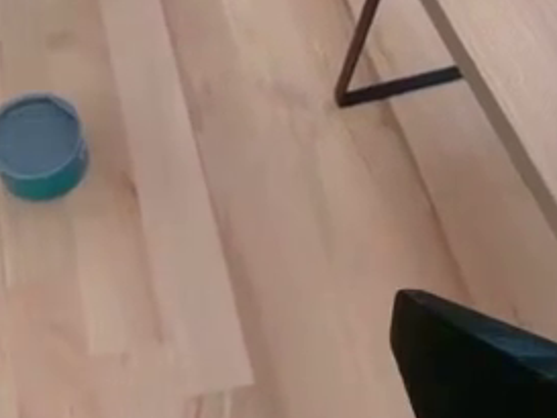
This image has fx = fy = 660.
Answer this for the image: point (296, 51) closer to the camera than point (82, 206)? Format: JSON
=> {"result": false}
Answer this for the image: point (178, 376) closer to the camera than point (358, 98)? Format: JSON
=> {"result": true}
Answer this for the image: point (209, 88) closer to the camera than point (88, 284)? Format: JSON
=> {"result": false}
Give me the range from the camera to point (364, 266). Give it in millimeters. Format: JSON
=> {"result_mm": 430}
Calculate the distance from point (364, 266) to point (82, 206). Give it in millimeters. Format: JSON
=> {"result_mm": 184}
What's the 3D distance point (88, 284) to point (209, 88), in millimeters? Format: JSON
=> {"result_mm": 166}
